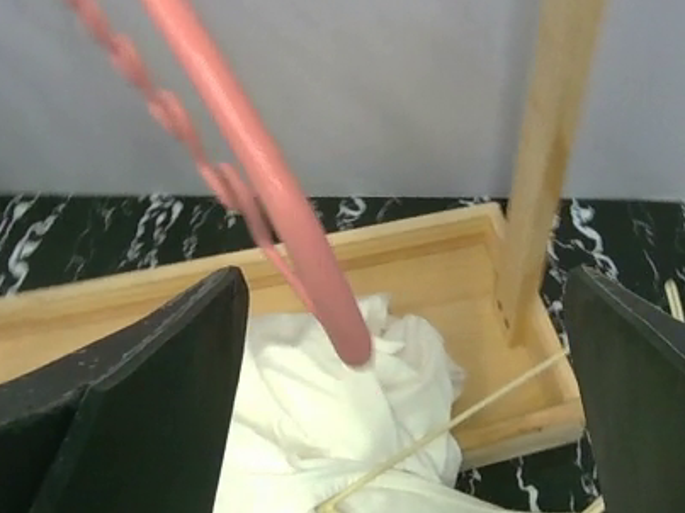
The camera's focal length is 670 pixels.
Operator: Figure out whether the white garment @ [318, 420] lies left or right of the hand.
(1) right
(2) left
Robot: 2
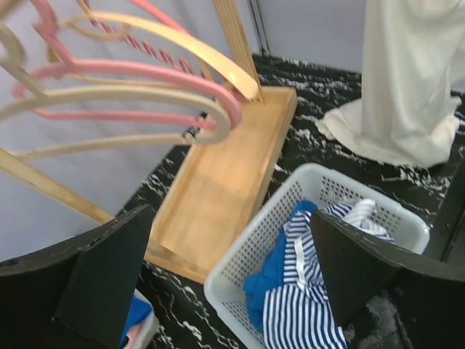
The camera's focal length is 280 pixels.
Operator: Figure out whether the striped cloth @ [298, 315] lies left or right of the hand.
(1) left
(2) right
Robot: 2
